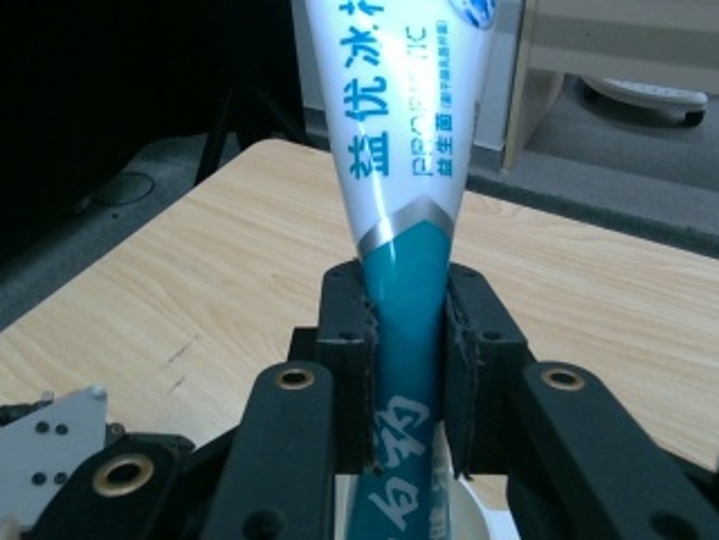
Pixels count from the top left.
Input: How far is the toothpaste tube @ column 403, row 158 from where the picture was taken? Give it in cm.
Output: about 8.7 centimetres
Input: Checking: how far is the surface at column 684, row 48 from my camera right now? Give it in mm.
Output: about 1142 millimetres
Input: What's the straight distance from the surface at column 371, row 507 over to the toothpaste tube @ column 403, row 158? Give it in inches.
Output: about 2.5 inches
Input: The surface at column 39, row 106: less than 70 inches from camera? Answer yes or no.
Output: yes
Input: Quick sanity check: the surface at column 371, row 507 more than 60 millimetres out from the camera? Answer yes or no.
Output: yes
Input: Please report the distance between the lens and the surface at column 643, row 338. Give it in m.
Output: about 0.345 metres
